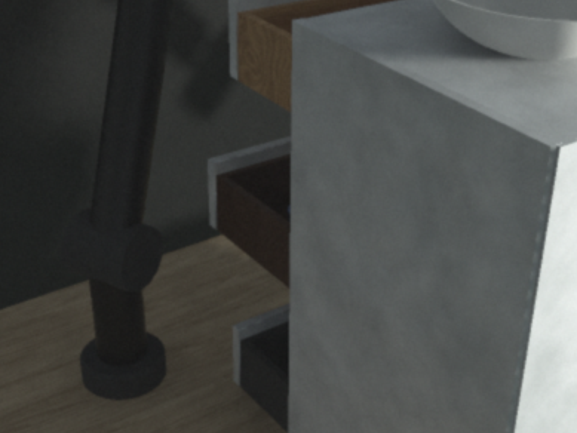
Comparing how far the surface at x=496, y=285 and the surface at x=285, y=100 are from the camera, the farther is the surface at x=285, y=100.
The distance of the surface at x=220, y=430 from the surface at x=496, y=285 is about 489 mm.
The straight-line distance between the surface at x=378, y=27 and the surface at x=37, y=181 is 929 mm.
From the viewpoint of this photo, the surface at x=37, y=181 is 1589 mm away.
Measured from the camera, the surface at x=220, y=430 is 1075 mm away.
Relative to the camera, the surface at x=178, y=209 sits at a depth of 1776 mm.
